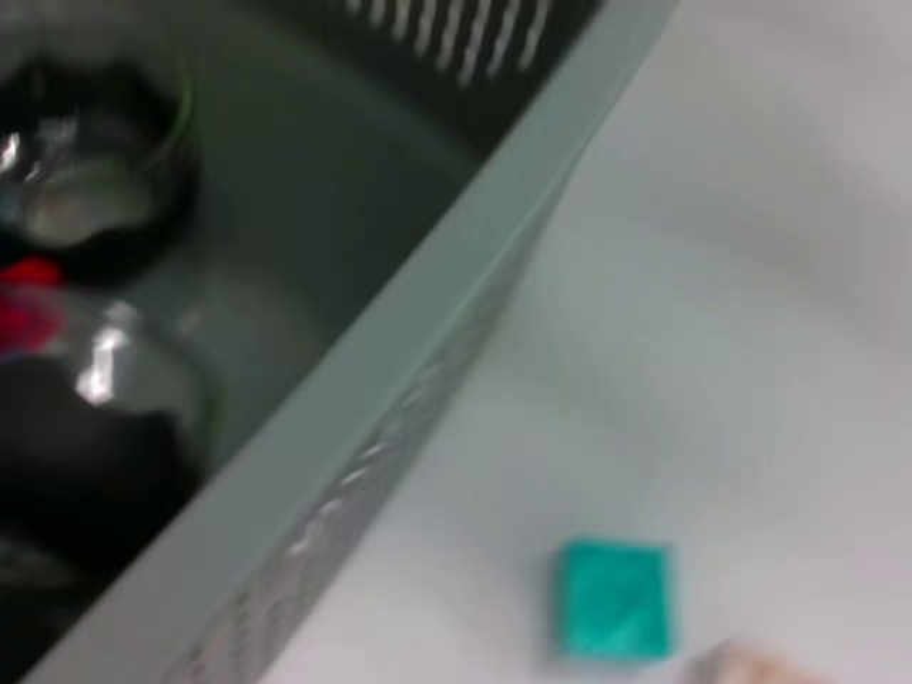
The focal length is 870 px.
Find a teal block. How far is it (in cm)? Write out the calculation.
Location: (614, 597)
Opposite edges: (552, 599), (673, 604)
Apparent size = sqrt((673 - 552)**2 + (604 - 599)**2) = 121 px
Physical size ~ 3.5 cm
Distance = focal length * physical size / apparent size = 870 * 3.5 / 121 = 25.2 cm
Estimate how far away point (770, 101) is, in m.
0.38
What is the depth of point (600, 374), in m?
0.30
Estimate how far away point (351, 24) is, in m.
0.33
